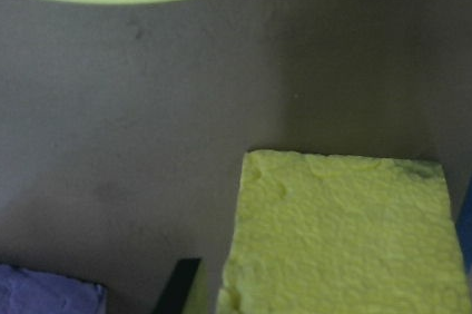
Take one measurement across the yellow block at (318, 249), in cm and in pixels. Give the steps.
True size ≈ 5.7 cm
Opposite edges: (230, 249), (460, 249)
Size in the image = 460 − 230 = 230 px
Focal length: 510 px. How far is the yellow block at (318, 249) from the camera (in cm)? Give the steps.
Depth = focal length × true size ÷ size in the image = 510 × 5.7 ÷ 230 = 12.6 cm
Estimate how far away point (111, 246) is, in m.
0.185
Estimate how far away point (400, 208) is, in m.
0.139
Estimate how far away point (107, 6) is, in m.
0.133
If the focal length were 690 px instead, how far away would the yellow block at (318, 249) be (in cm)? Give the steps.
Depth = focal length × true size ÷ size in the image = 690 × 5.7 ÷ 230 = 17.1 cm
